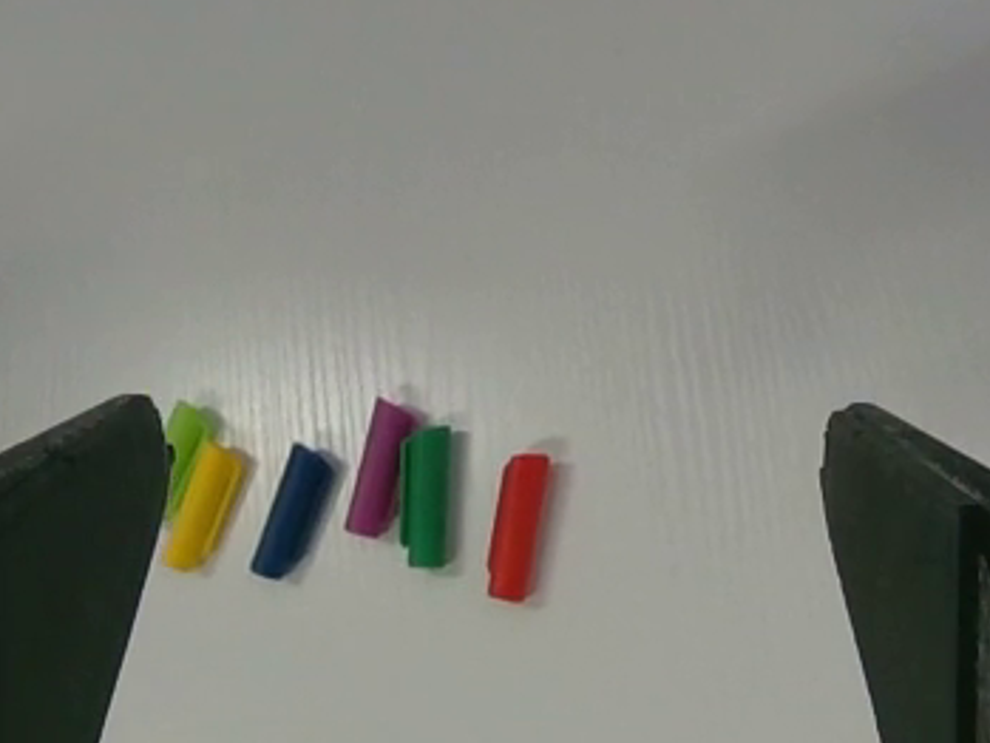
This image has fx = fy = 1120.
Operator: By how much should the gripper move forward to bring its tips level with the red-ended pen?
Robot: The along-axis distance from the fingertips to the red-ended pen works out to 80 millimetres.
